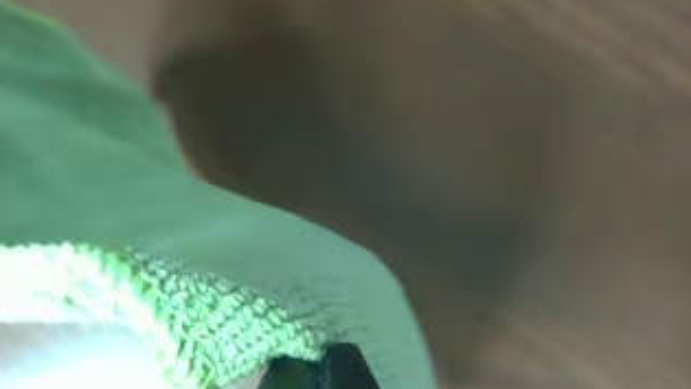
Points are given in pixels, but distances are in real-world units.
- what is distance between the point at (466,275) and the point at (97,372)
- 22.2 cm
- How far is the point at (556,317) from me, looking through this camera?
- 41.9 cm
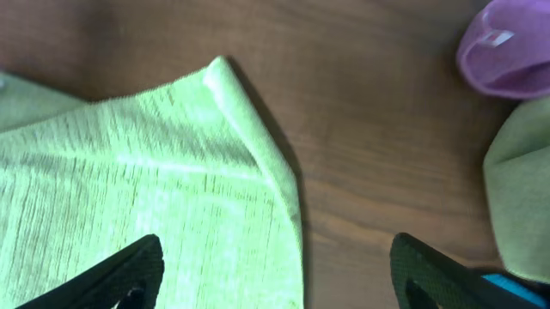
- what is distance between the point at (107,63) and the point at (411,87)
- 28.5 cm
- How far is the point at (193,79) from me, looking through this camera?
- 25.8 cm
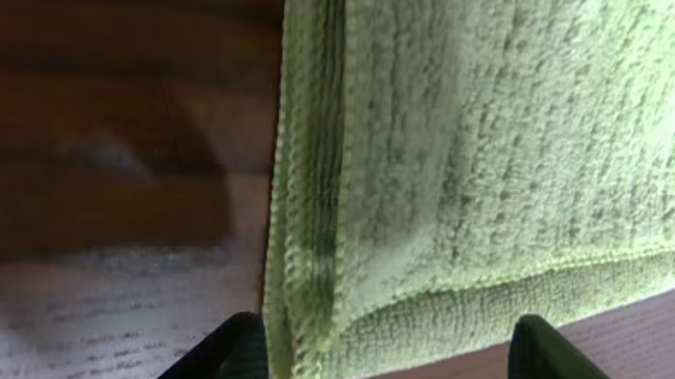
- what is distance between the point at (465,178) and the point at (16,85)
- 8.3 cm
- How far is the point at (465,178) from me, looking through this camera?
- 11.7 cm
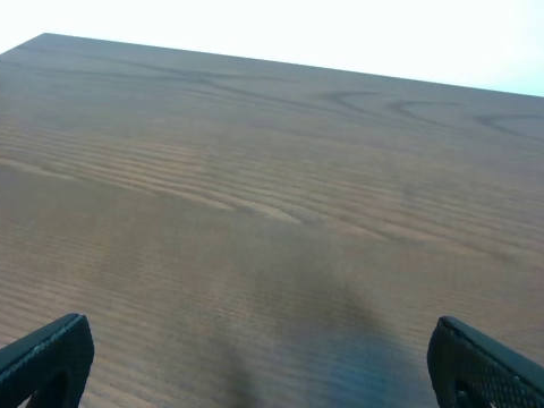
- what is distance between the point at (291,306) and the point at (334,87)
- 37.0 cm
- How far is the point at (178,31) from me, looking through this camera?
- 61.8 cm
